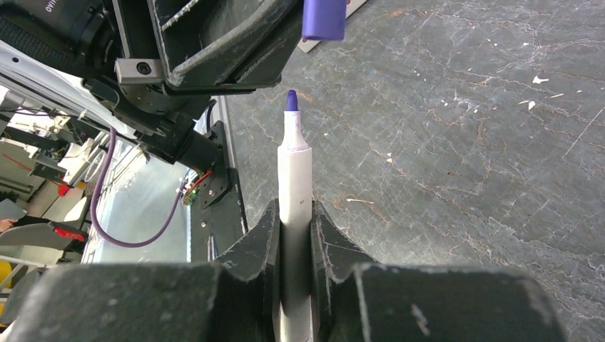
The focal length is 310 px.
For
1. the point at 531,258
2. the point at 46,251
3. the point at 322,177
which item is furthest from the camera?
the point at 46,251

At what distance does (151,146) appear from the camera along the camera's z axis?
454mm

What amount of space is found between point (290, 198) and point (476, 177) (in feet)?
0.696

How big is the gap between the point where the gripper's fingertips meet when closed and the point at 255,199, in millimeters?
303

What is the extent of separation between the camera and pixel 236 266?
74mm

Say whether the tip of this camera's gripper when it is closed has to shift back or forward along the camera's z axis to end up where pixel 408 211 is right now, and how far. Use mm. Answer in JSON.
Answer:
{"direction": "forward", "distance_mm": 136}

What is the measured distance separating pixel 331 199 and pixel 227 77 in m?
0.234

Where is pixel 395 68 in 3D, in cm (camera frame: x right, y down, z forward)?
(11.7, -12.9, 38.0)

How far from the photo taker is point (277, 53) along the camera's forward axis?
0.126 m

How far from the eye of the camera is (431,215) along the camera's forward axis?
0.269 metres

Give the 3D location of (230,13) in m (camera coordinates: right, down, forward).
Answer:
(-0.026, -0.059, 0.113)

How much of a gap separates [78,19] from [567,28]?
37.7 cm

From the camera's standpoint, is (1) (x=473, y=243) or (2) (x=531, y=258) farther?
(1) (x=473, y=243)

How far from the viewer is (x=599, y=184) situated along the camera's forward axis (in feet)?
0.675

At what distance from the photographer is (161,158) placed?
0.487m

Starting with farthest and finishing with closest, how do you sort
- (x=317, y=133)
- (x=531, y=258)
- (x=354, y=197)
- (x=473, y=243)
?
(x=317, y=133)
(x=354, y=197)
(x=473, y=243)
(x=531, y=258)

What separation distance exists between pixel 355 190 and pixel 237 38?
25.3 centimetres

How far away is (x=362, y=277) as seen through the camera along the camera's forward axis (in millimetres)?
36

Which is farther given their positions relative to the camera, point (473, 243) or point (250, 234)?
point (473, 243)

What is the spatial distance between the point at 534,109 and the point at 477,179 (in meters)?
0.074

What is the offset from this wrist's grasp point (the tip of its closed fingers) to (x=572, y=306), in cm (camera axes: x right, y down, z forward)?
(16.9, 6.6, 3.9)

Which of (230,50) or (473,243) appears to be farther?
(473,243)

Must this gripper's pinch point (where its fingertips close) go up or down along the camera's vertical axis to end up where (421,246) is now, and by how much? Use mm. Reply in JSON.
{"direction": "down", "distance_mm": 47}

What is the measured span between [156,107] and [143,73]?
0.111 m

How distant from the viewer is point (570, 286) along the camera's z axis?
19.3 centimetres

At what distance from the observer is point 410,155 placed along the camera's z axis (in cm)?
31.1

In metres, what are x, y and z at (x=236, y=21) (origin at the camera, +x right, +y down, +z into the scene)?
(-0.024, -0.055, 0.112)
